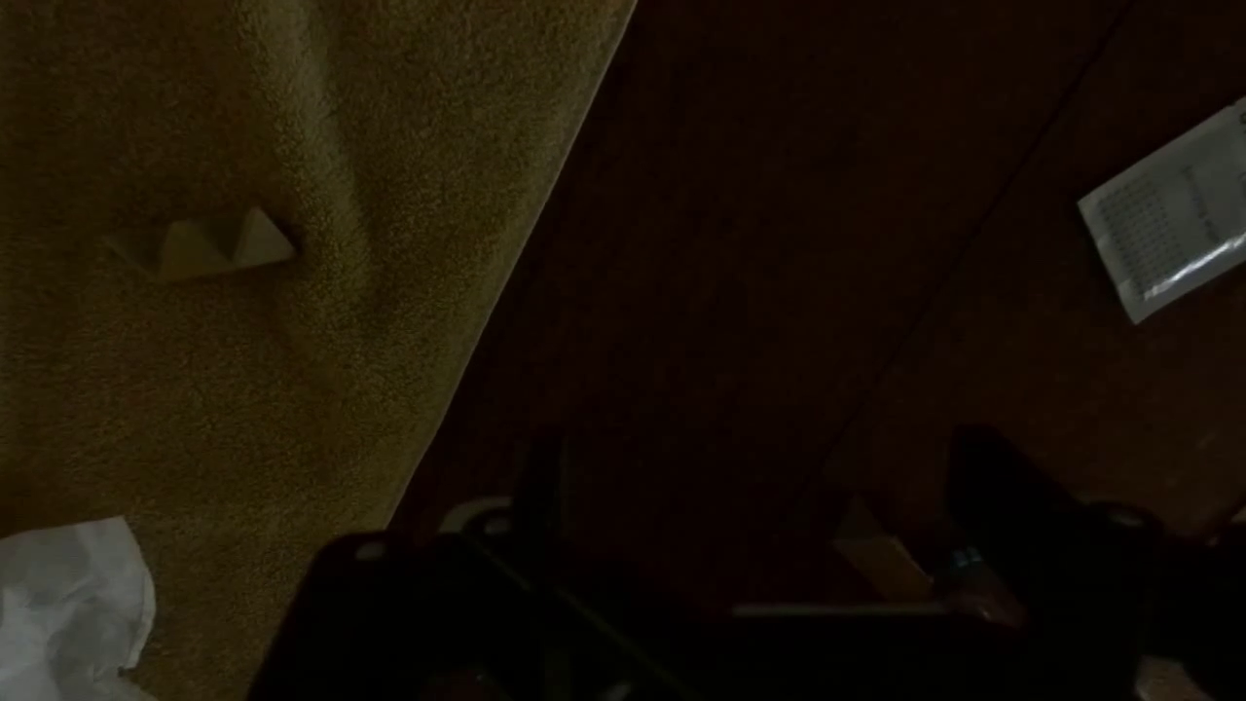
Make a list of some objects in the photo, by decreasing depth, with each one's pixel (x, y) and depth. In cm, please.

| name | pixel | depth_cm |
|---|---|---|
| white tissue | [77, 602] | 32.1 |
| yellow towel | [409, 151] | 27.6 |
| zigzag beige block | [218, 244] | 27.6 |

